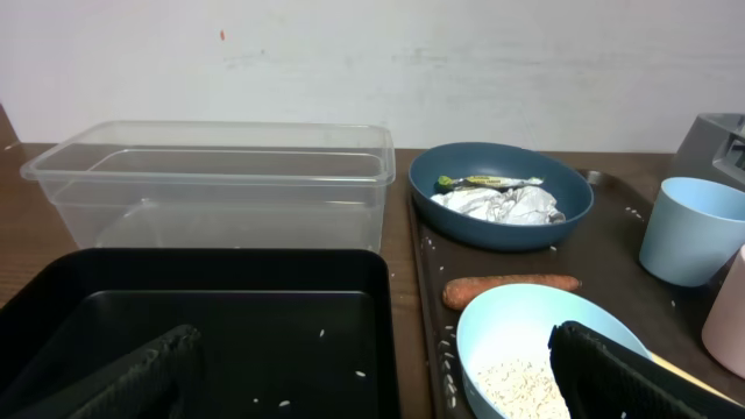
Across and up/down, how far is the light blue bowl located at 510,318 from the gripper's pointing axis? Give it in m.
To center the light blue bowl located at 510,318 on the tool axis, the gripper moves 0.096 metres to the right and 0.114 metres down.
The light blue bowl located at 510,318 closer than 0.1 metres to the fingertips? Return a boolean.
false
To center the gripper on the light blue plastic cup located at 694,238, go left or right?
Right, as far as I can tell.
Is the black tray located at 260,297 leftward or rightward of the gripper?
Should be left.
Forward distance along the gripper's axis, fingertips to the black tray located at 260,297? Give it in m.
That'd be 0.192 metres.
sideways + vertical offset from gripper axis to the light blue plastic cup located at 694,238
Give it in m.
Move the gripper 0.273 metres to the right and 0.090 metres down.
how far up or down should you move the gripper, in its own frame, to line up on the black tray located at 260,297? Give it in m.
For the arm to point straight at the black tray located at 260,297, its up/down shift in the gripper's own frame is 0.141 metres down.
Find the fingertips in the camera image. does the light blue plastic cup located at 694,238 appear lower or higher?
In the camera image, the light blue plastic cup located at 694,238 appears higher than the fingertips.
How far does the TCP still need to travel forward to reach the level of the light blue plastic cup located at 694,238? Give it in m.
0.207 metres in the pointing direction.
